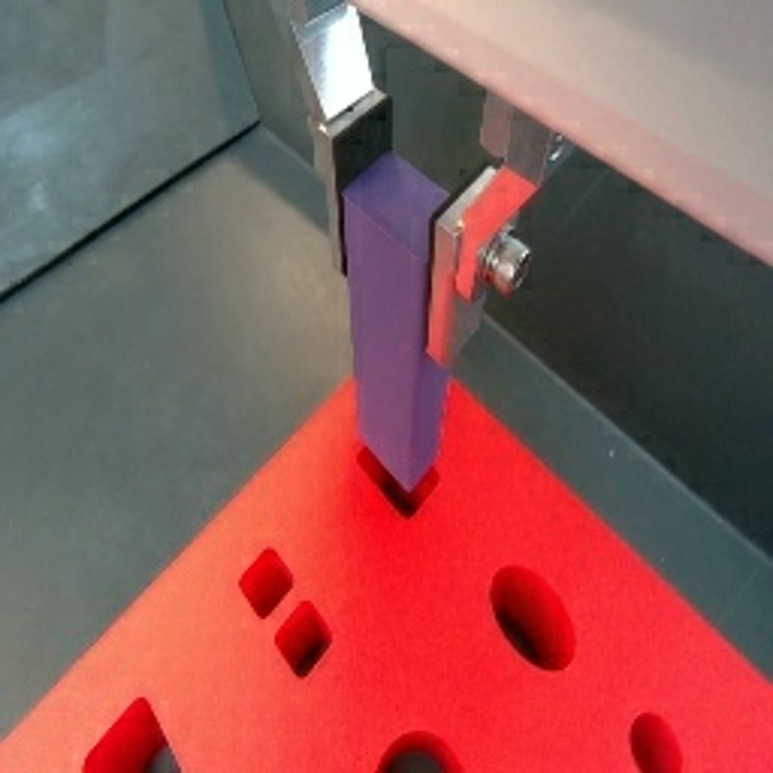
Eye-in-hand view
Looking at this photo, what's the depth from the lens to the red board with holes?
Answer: 19.9 cm.
